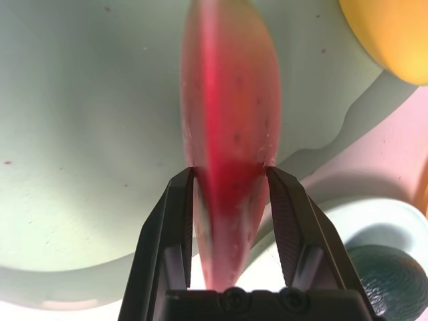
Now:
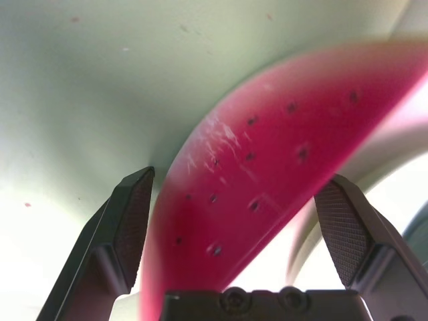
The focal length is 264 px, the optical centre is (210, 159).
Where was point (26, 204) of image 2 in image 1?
[7, 162]
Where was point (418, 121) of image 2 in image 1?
[362, 172]
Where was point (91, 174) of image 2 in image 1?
[79, 149]
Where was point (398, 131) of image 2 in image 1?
[345, 176]
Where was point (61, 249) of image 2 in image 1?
[29, 212]
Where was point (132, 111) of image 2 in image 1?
[132, 103]
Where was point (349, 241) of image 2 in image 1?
on the gripper
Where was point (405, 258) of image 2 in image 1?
on the gripper
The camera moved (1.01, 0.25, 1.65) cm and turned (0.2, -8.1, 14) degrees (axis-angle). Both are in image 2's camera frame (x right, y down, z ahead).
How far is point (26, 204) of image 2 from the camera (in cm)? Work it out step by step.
In image 1: (7, 162)
Lens distortion: small
Corrected for the turn = (7, 162) rotated by (-0.2, 8.1, -14) degrees = (67, 203)
Shift in x = 67 - 26 = 41 px
Pixels from centre = 67 - 210 = -143 px
Depth = (focal length * move right - pixels from centre * move ahead) / shift = (264 * 1.01 - (-143) * 1.65) / 41 = (266.64 - (-235.95)) / 41 = 502.59 / 41 = 12.3 cm
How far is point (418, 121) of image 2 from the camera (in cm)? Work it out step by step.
In image 1: (362, 172)
Lens distortion: small
Corrected for the turn = (362, 172) rotated by (-0.2, 8.1, -14) degrees = (415, 129)
Shift in y = 129 - 121 = 8 px, too small to triangulate
Depth by eye ~ 15.1 cm
